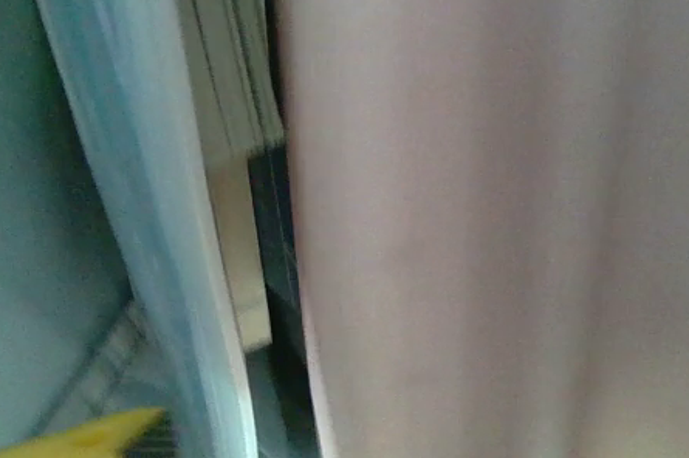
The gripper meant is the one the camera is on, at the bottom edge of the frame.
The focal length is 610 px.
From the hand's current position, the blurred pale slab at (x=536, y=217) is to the right.
